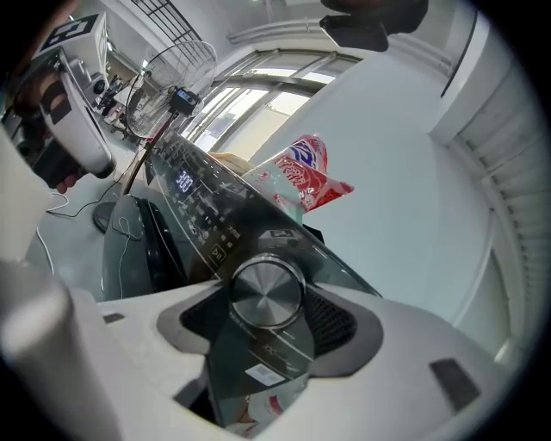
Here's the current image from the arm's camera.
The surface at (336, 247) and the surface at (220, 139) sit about 2027 millimeters from each other.
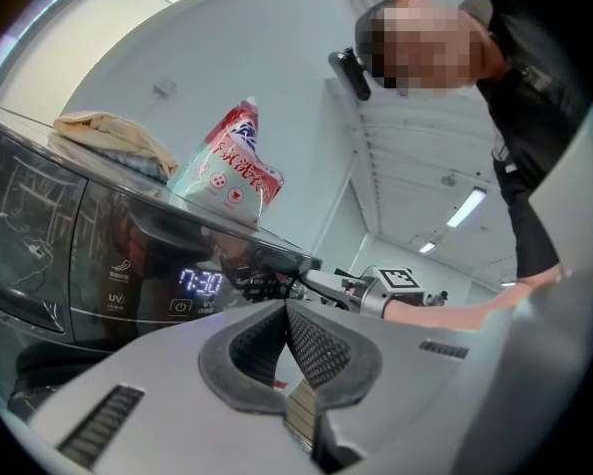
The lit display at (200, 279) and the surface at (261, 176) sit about 190 millimeters from each other.
